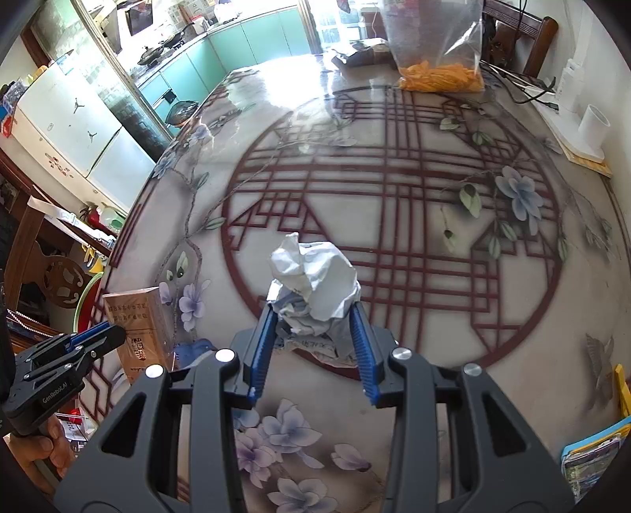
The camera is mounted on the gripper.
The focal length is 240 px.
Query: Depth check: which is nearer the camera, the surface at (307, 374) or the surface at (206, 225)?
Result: Should be the surface at (307, 374).
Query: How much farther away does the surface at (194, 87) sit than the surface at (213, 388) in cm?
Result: That's about 174.0 cm.
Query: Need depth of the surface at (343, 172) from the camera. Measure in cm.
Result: About 26.8 cm.
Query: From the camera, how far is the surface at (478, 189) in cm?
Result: Estimated at 21.9 cm.
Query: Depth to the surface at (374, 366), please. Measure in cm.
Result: Looks like 6.9 cm.
